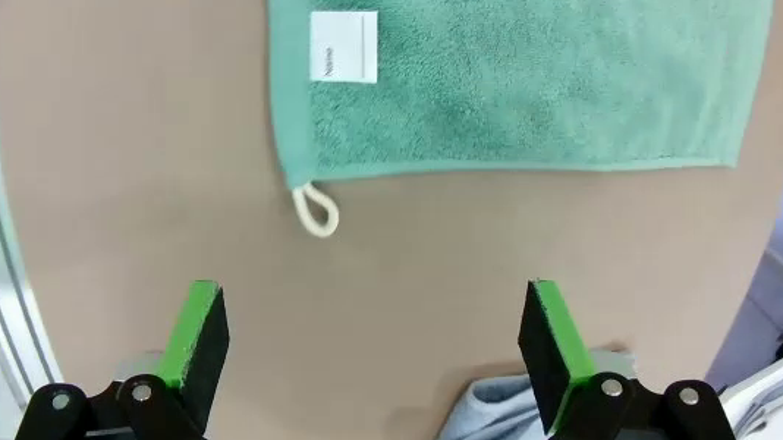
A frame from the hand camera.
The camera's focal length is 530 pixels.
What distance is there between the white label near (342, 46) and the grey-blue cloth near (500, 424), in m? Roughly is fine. The distance is about 0.31 m.
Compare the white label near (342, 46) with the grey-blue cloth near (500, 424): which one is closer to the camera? The white label is closer.
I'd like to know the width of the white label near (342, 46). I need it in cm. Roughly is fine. 3 cm
